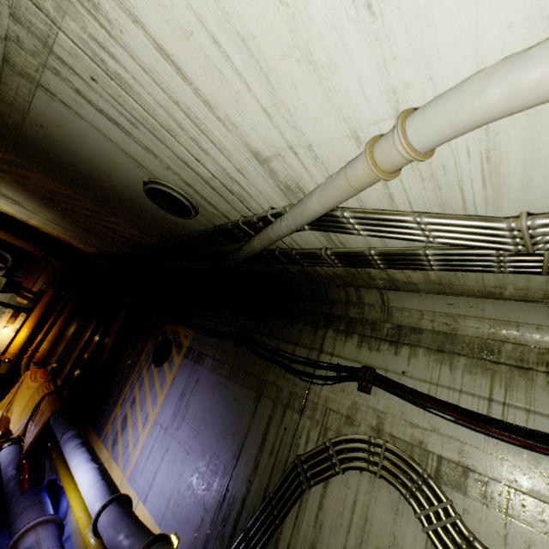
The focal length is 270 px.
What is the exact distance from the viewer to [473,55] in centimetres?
137

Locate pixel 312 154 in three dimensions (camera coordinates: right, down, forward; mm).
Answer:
(325, -1018, 2336)

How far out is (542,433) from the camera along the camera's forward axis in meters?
2.91

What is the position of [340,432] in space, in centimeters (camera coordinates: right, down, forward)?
(101, 240, 417)

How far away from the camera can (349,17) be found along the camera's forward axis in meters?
1.41

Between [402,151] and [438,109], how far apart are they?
27 centimetres

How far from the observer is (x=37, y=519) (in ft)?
19.2

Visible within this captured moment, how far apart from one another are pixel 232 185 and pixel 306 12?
6.25 ft

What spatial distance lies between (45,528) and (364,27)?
31.4 feet

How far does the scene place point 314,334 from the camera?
17.2ft

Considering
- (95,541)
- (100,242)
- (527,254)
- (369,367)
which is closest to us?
(527,254)

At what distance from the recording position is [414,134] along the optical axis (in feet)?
5.19

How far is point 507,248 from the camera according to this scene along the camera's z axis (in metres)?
2.33

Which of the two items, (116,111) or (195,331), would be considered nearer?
(116,111)

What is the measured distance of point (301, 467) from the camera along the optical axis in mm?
4176

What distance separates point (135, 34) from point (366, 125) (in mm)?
1725

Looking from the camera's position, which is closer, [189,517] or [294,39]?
[294,39]

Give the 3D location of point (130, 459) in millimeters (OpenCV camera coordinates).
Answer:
(-3488, 4488, 6664)

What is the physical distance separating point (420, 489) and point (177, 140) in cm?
484

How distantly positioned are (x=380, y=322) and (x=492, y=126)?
3439 millimetres

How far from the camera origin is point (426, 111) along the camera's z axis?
1.51 meters

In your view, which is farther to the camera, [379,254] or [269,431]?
[269,431]

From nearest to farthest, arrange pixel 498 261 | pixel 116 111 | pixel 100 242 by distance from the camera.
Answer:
pixel 498 261 → pixel 116 111 → pixel 100 242
